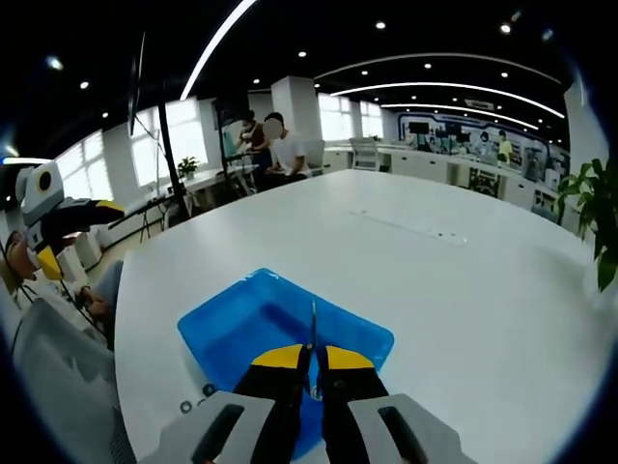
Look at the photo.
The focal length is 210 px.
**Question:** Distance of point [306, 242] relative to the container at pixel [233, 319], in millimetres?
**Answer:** roughly 217 mm

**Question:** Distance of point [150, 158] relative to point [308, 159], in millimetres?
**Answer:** roughly 3327 mm

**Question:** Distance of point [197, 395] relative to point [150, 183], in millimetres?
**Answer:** roughly 4438 mm

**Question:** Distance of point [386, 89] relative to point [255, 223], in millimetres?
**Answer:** roughly 5943 mm

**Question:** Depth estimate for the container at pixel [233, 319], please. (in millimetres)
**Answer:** roughly 212 mm

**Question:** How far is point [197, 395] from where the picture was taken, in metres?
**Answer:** roughly 0.139 m

